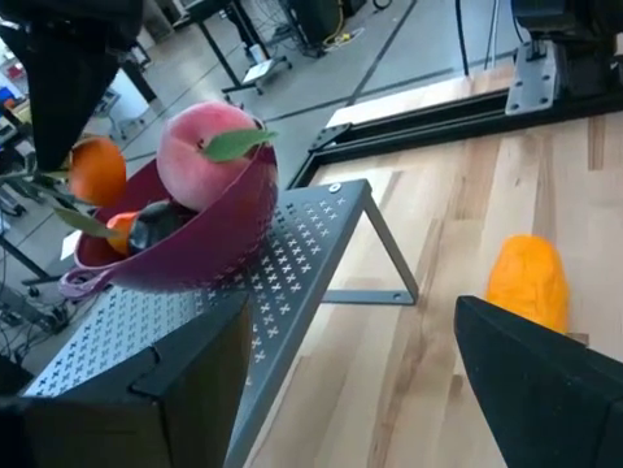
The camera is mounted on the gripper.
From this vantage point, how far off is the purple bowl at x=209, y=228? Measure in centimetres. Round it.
It's roughly 23 cm from the lens.
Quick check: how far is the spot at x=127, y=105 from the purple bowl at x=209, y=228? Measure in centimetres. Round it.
That's roughly 587 cm.
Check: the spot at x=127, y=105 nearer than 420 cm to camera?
No.
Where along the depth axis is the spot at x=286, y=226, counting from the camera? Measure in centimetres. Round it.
I'd estimate 31 cm.
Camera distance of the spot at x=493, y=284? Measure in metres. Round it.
About 0.30 m from the camera.
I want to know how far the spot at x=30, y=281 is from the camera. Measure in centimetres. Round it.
299 cm, roughly.
